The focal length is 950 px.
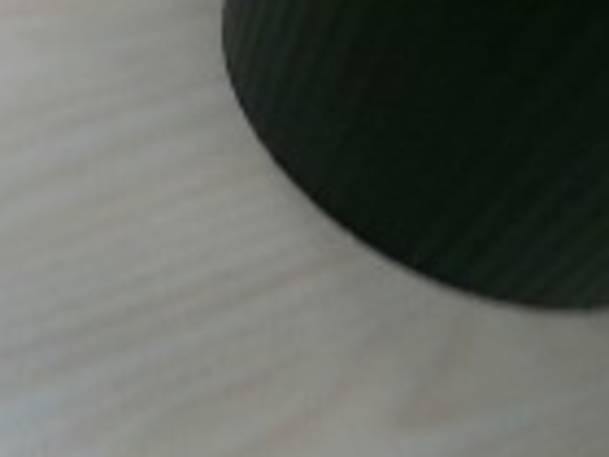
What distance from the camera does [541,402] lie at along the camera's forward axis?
282mm

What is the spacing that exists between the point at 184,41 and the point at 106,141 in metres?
0.054

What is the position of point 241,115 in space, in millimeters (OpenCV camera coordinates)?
(-21, -37, 308)

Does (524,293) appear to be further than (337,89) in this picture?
Yes

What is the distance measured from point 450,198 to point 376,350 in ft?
0.159

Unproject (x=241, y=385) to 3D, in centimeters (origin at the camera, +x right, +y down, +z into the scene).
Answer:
(-1.8, 4.2, 25.5)

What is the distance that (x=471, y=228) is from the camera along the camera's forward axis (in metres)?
0.271

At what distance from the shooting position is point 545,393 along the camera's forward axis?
0.285 metres

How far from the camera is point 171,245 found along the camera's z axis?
10.71 inches

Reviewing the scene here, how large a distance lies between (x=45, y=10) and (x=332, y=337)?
0.475 feet

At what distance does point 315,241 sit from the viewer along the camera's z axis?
0.948ft

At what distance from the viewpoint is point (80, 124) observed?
286mm

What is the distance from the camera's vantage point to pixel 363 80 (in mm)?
253

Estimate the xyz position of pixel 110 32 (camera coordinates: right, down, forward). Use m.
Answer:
(-0.066, -0.066, 0.311)

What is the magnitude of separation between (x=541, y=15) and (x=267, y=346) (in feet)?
0.375

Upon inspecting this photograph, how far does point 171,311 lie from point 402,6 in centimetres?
10.2

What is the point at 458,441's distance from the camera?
267 millimetres

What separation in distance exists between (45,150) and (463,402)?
142mm

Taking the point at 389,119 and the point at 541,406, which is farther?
the point at 541,406

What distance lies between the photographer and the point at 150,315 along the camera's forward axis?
258 millimetres
